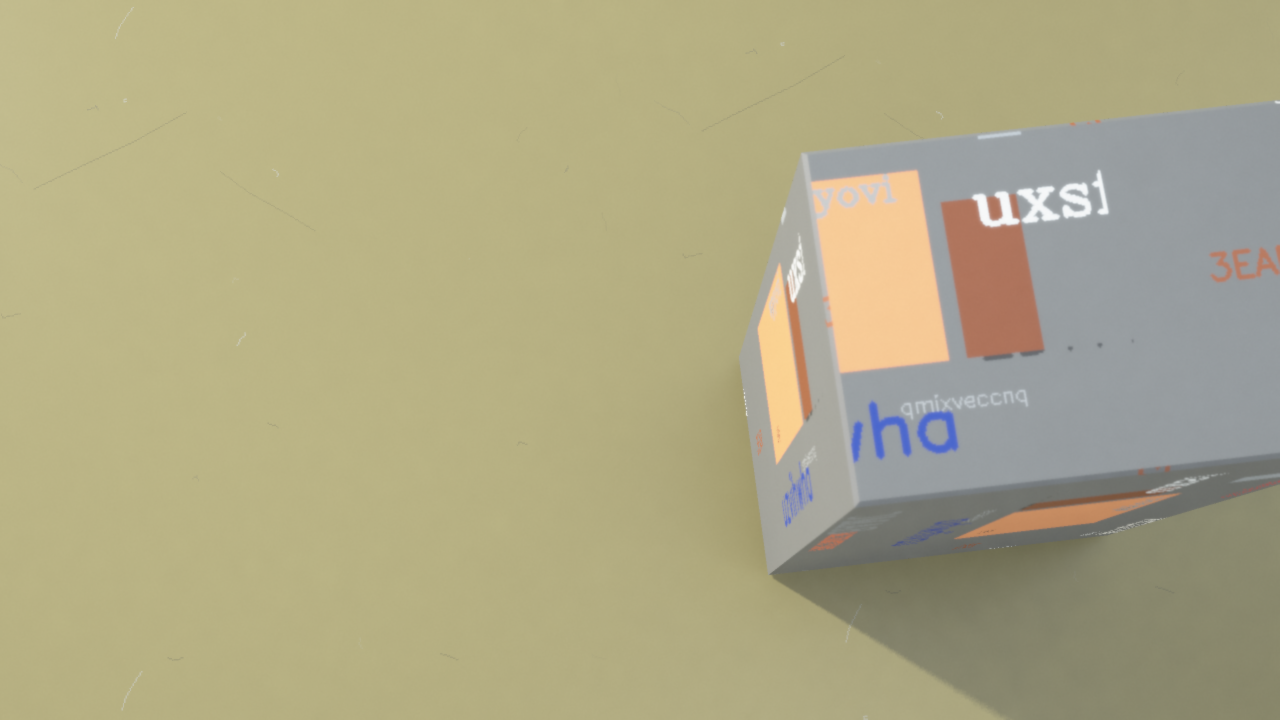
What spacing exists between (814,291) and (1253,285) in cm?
7.0

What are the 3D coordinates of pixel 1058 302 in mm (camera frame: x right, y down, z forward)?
(68, -9, 225)

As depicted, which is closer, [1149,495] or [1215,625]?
[1149,495]

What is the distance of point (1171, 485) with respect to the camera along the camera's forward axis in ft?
0.81

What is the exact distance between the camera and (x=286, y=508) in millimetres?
374

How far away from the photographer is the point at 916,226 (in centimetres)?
22.8

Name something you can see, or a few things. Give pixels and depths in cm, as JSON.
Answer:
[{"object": "box", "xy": [1017, 336], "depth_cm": 22.4}]

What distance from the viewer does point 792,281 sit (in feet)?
0.85

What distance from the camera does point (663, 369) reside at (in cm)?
38.2

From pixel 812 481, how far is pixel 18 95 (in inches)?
10.63

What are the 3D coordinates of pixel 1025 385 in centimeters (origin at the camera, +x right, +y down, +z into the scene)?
(6.1, 0.4, 22.2)

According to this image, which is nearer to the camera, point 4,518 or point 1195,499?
point 1195,499

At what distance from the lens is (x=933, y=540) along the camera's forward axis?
312 millimetres

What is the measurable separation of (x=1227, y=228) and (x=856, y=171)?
6.1cm

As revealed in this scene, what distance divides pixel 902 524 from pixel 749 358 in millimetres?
101

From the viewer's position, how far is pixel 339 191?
393 mm

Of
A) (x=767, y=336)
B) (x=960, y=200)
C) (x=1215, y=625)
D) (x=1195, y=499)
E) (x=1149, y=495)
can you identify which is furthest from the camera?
(x=1215, y=625)

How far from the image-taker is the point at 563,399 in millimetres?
380
